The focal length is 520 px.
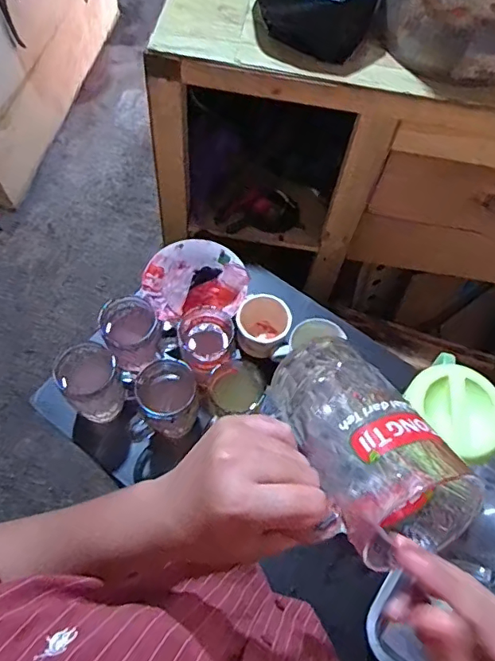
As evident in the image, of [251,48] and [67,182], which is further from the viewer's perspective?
[67,182]

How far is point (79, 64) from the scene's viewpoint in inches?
85.91

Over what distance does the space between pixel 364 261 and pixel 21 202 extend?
4.853ft

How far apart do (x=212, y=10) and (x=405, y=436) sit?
67.1 cm

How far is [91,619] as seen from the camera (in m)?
0.29

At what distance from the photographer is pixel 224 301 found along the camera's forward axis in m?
0.81

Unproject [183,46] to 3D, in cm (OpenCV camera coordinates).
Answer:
(-8.1, -35.8, 66.2)

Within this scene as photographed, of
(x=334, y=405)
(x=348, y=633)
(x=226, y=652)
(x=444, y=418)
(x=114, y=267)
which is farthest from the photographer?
(x=114, y=267)

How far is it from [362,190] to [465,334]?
577mm

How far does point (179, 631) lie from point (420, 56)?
2.198ft

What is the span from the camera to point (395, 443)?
0.27 m

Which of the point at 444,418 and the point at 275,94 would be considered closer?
the point at 444,418

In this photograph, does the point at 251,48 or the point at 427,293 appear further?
the point at 427,293

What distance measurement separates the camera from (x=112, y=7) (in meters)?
2.27

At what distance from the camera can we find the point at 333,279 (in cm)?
101.1

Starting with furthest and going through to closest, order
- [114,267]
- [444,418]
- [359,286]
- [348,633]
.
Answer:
[114,267] → [359,286] → [348,633] → [444,418]

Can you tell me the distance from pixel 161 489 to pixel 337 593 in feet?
1.43

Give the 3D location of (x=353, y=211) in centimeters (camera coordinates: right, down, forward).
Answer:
(17.2, -19.3, 85.1)

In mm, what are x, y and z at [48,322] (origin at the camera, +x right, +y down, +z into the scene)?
(-637, -24, 1684)

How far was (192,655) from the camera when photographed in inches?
12.11

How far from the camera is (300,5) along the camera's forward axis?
0.62 m

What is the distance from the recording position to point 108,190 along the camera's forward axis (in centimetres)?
196.0

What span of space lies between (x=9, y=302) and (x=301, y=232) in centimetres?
118.5
